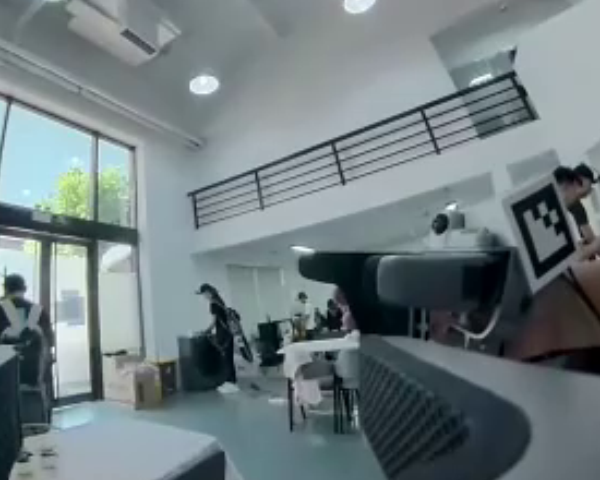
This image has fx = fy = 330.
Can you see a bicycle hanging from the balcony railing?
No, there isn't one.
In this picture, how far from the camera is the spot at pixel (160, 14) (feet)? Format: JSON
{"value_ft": 12.0}
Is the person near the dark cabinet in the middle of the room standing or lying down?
The person is standing.
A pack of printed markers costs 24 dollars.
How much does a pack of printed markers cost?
24 dollars
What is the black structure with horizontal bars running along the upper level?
It is a balcony railing.
